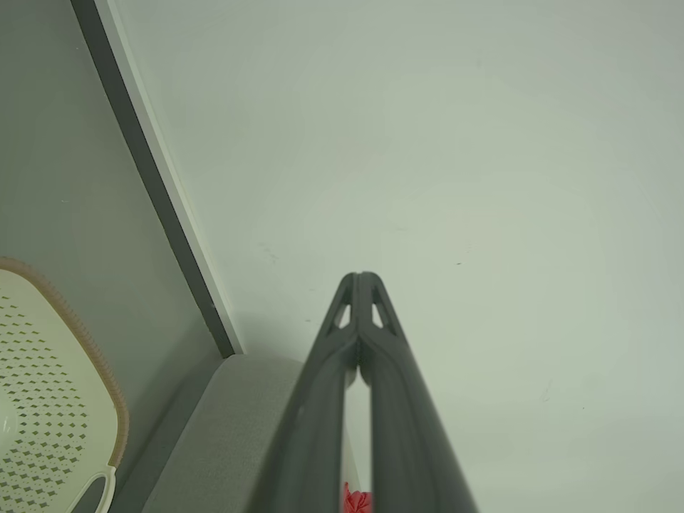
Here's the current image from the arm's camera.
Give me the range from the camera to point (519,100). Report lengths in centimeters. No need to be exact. Point (519,100) sits about 54cm away.
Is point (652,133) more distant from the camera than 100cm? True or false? false
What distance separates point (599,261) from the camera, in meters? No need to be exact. Somewhere near 0.65m.
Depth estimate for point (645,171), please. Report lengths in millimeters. I'd estimate 560mm.
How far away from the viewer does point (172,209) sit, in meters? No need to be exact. Looks like 0.68m.
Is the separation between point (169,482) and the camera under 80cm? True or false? true
